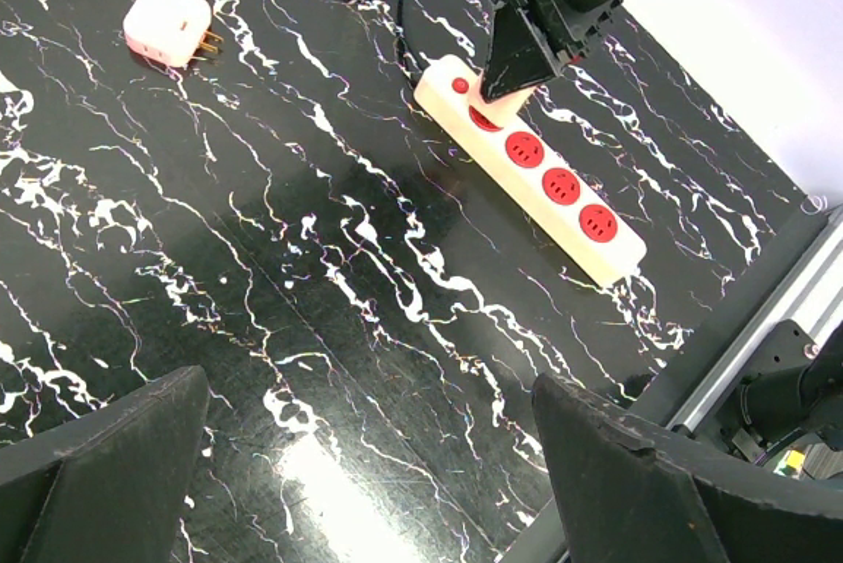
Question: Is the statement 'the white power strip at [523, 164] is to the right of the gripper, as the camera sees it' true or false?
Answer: True

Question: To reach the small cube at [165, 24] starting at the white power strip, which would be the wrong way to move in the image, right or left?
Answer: Right

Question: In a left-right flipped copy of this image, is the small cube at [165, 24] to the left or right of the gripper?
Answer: Right

